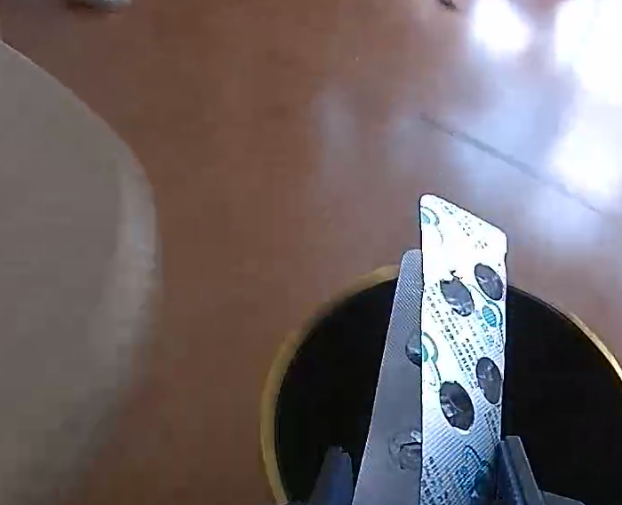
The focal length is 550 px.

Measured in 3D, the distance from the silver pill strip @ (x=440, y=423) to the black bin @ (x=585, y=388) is 11.4 in.
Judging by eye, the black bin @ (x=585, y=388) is 13.6 in from the camera.
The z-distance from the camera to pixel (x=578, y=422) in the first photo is 14.0 in.
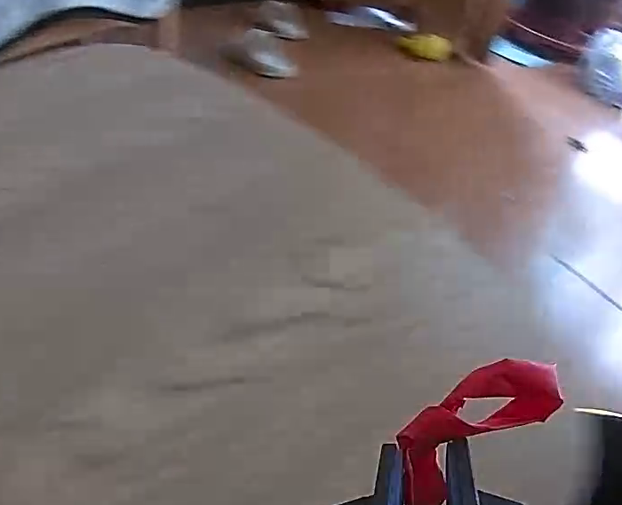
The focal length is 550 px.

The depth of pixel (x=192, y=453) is 7.1 in.
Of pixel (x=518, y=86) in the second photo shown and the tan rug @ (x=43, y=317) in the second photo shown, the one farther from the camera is pixel (x=518, y=86) in the second photo shown.
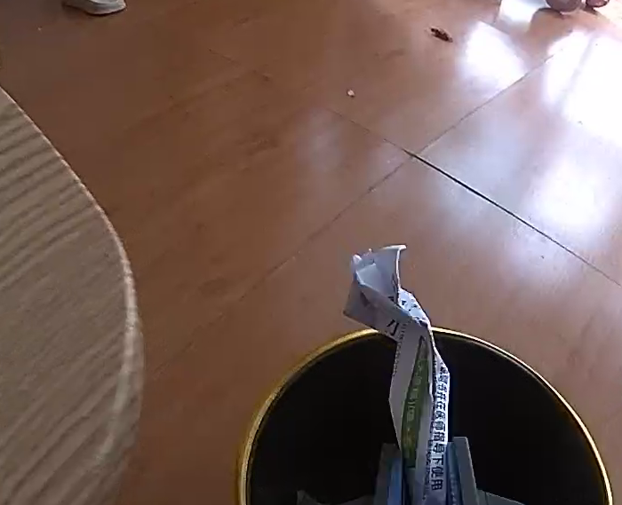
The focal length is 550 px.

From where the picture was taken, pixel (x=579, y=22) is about 69.4 in away.
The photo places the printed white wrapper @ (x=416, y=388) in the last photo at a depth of 4.8 in.
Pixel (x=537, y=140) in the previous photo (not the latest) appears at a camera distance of 55.5 in.
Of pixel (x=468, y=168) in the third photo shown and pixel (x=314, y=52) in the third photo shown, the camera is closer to pixel (x=468, y=168) in the third photo shown.
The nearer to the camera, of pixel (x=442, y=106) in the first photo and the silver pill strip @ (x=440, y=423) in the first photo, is the silver pill strip @ (x=440, y=423) in the first photo.
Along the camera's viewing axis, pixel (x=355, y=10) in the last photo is 55.4 in out.
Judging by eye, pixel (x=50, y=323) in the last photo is 5.3 in from the camera.
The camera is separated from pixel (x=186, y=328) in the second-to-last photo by 8.8 in.
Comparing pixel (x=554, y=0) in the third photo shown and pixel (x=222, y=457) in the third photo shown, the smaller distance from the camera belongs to pixel (x=222, y=457) in the third photo shown.
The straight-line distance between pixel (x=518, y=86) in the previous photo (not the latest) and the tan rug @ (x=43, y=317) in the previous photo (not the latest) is 70.9 in.
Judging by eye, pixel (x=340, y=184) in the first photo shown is 32.1 in from the camera.
